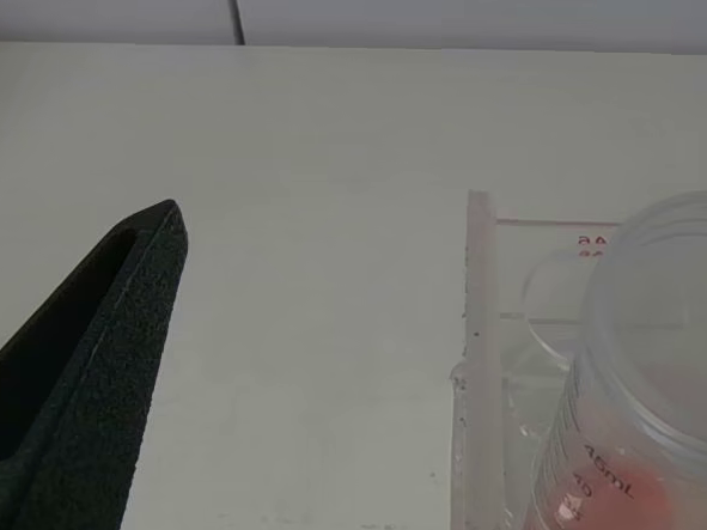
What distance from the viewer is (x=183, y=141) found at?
12.09 inches

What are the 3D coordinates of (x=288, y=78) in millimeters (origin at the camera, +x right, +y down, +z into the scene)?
(-26, -79, 331)

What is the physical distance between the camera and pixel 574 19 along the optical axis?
0.33 metres

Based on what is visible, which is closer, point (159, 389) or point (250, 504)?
point (250, 504)

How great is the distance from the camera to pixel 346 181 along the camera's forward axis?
0.935ft

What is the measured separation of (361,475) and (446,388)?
3.6cm

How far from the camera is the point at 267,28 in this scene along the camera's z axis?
34.8 centimetres

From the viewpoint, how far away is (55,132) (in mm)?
315

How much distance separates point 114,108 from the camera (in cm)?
32.4

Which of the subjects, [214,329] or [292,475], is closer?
[292,475]

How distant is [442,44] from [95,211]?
0.17 m

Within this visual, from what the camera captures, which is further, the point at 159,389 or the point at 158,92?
the point at 158,92

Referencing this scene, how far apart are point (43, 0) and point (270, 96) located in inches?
4.47

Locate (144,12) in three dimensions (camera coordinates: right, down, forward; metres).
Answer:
(-0.091, -0.112, 0.349)

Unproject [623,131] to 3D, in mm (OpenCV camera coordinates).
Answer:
(107, -53, 293)

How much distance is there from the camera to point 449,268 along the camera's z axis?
25.3 cm

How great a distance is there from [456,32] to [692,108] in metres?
0.11

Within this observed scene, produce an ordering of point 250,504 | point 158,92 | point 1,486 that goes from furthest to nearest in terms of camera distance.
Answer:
point 158,92, point 250,504, point 1,486

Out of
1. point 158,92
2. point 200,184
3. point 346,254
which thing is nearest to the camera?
point 346,254

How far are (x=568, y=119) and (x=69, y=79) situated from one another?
8.28 inches

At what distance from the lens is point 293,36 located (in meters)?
0.35

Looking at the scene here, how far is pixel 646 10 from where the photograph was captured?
321 mm

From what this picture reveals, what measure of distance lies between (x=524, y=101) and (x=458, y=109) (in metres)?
0.03
